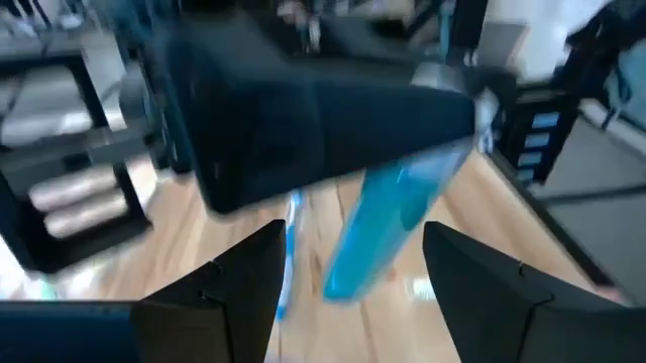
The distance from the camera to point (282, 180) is 3.7 inches.
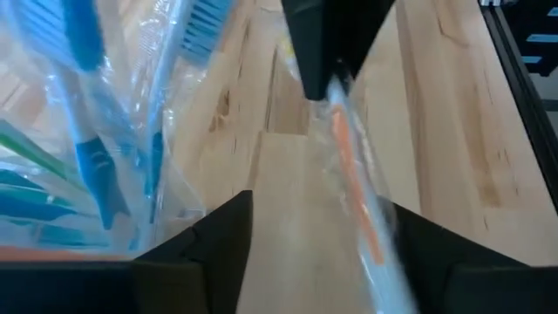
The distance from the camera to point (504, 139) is 9.2 inches.
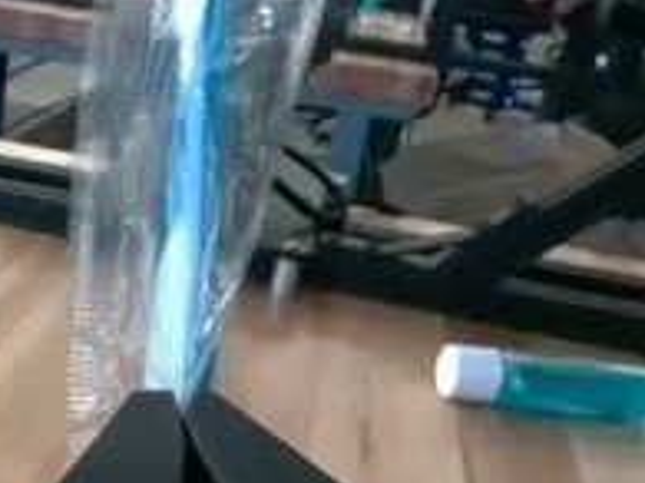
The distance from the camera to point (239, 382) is 18.0 inches.
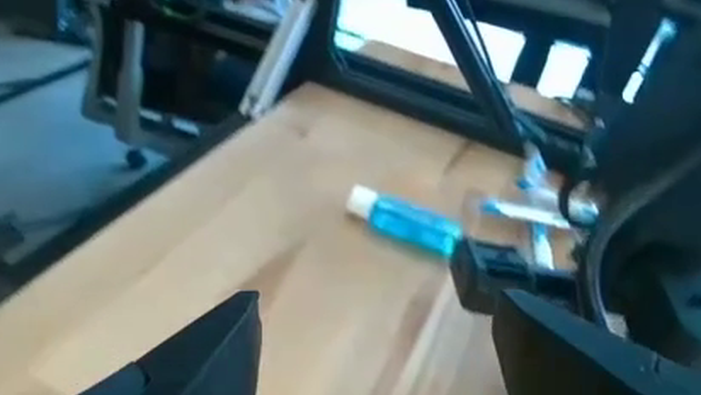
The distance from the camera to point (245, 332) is 3.5 inches.
